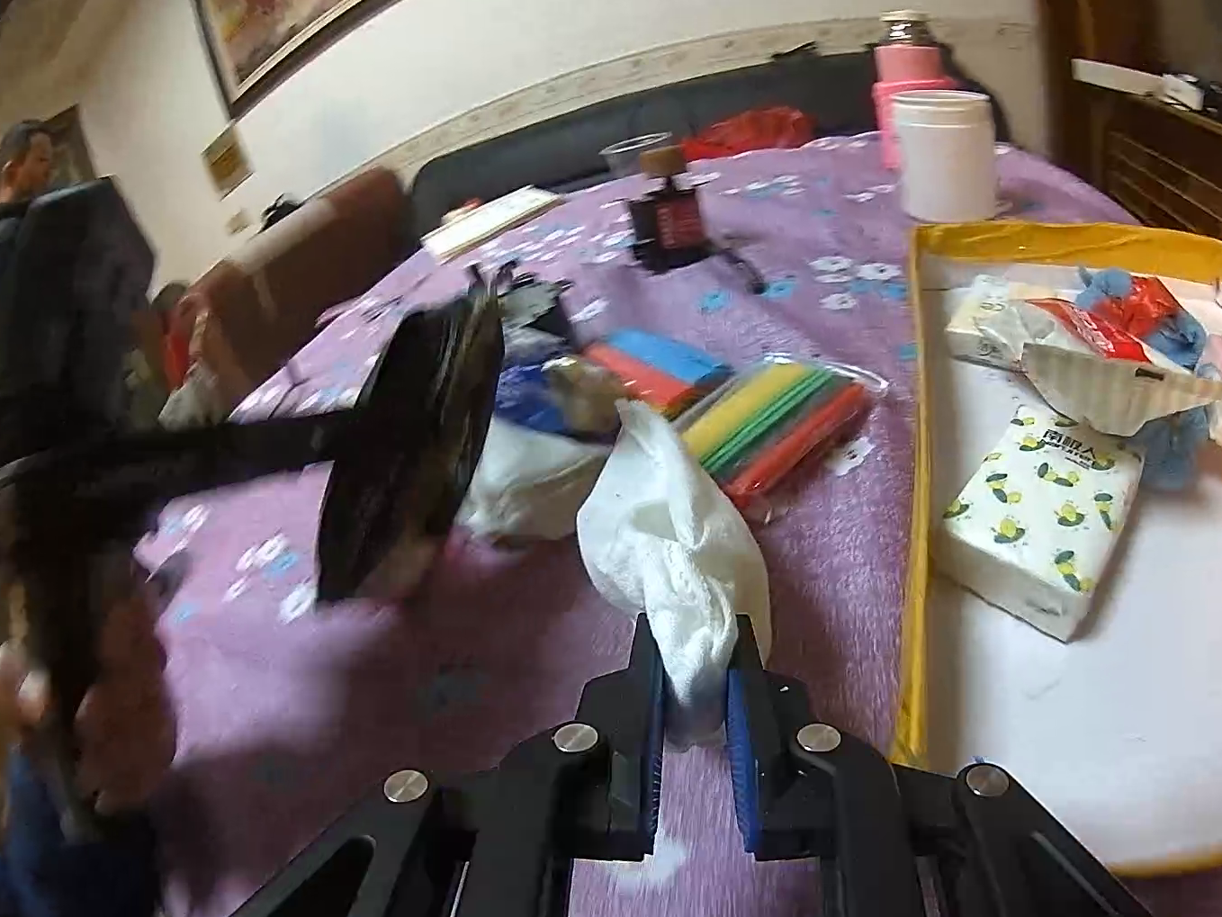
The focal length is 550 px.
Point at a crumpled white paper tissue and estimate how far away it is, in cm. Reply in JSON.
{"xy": [674, 530], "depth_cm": 12.7}
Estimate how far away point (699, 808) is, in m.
0.133
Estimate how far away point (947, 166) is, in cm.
33.5
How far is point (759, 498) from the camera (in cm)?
20.3
